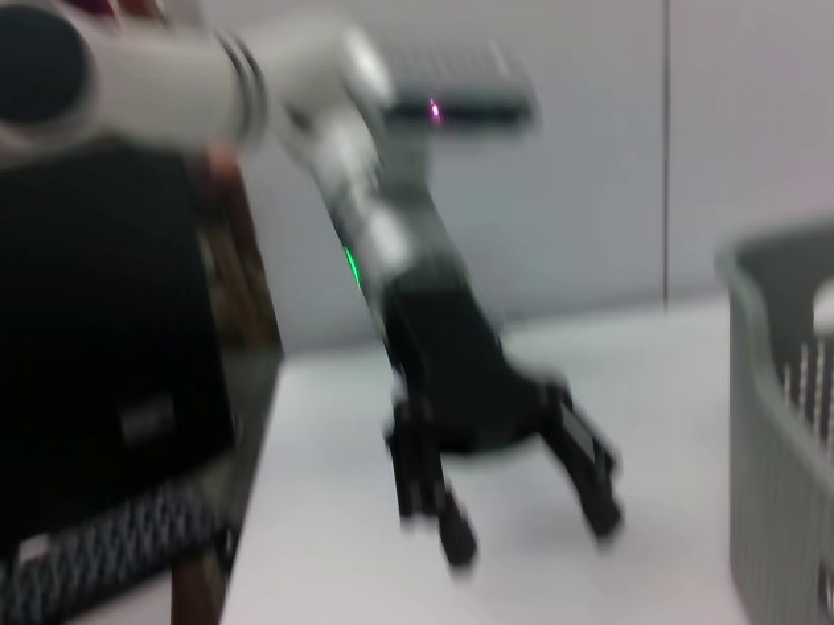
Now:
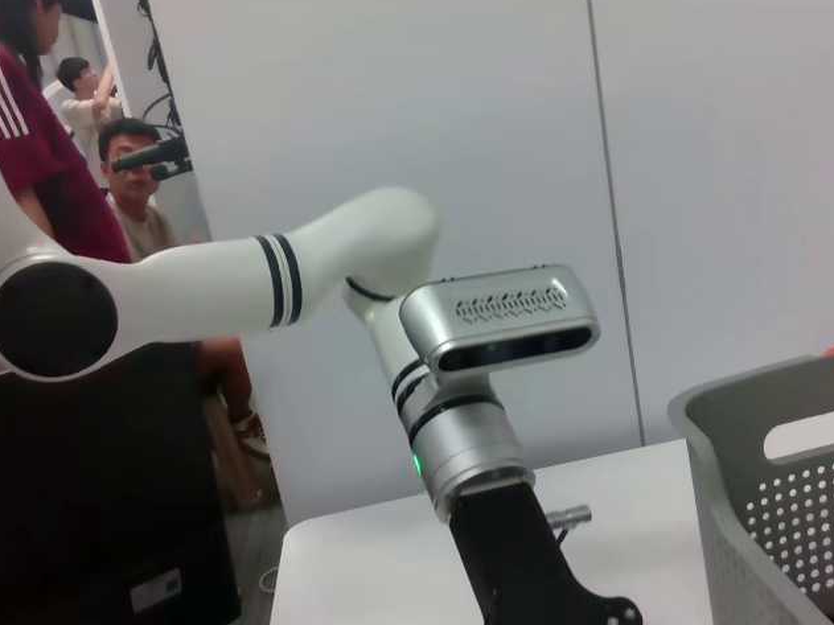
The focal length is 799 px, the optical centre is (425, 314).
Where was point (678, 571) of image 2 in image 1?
[692, 434]
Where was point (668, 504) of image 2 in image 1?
[686, 366]
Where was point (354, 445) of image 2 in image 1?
[358, 287]
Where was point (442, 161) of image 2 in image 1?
out of view
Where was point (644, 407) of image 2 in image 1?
[670, 266]
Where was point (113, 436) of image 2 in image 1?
[99, 257]
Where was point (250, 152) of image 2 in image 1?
out of view
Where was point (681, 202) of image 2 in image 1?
[742, 35]
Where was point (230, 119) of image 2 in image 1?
out of view
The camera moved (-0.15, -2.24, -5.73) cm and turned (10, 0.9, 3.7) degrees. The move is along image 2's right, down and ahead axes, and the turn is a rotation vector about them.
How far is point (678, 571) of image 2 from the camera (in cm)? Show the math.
Match in image 1: (692, 434)
Lens distortion: small
With the camera's turn undone = (692, 434) rotated by (-10, -0.9, -3.7) degrees = (701, 563)
Parallax in x = 701 - 678 = 23 px
Pixels from centre = 701 - 425 = 276 px
Depth = (focal length * move right - pixels from centre * move ahead) / parallax = (799 * (-0.15) - 276 * (-5.73)) / 23 = (-119.85 - (-1581.48)) / 23 = 1461.63 / 23 = 63.5 cm
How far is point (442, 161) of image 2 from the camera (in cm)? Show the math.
Match in image 1: out of view, so can't triangulate
Depth ≈ 77.4 cm
